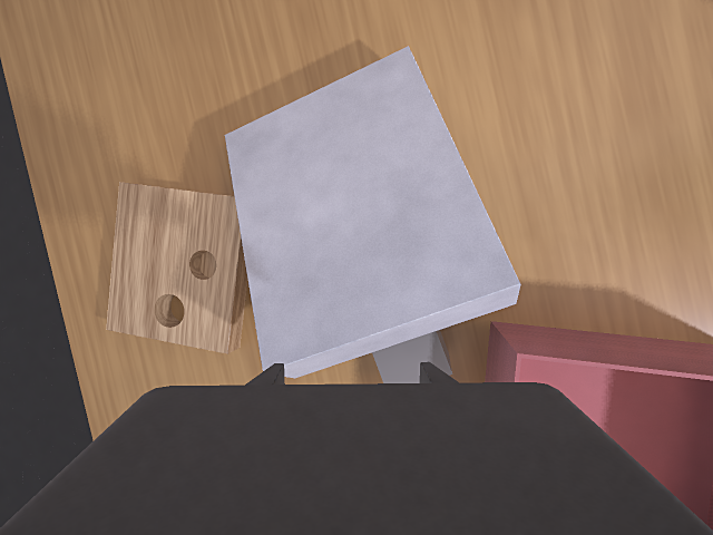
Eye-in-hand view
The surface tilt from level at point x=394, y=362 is 0°.
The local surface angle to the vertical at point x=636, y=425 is 90°.
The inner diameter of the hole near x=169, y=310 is 28 mm.
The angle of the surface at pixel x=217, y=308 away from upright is 90°.
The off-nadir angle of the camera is 11°.
